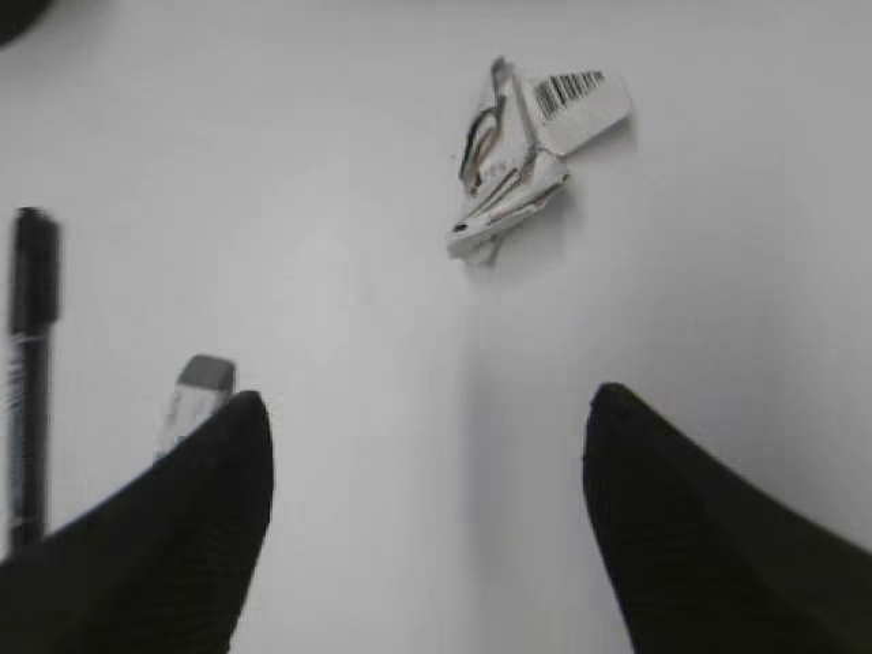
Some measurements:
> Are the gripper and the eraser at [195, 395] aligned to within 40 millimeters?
no
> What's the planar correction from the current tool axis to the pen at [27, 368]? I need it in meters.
Shift 0.134 meters left and 0.041 meters down.
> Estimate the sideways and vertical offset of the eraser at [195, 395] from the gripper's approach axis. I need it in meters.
Move 0.077 meters left and 0.047 meters down.
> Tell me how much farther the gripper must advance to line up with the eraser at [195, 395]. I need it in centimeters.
9.1 centimeters ahead.
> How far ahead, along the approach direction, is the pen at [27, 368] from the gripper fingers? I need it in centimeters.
Estimated 10.0 centimeters.
